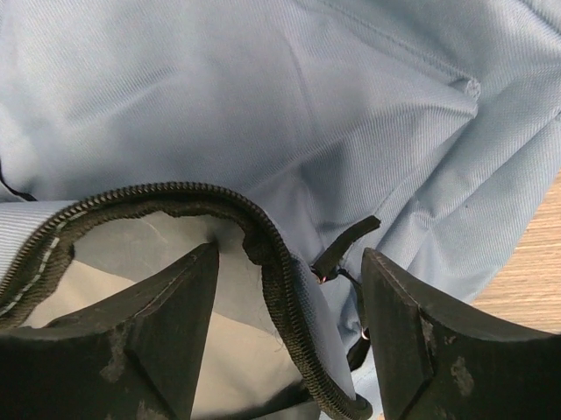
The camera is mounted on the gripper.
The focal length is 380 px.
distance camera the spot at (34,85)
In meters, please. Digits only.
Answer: 0.164
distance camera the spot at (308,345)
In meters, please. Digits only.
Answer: 0.142
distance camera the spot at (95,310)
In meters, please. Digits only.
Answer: 0.084
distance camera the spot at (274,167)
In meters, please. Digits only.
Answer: 0.182
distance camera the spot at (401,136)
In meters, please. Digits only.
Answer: 0.169
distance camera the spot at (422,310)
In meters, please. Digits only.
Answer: 0.082
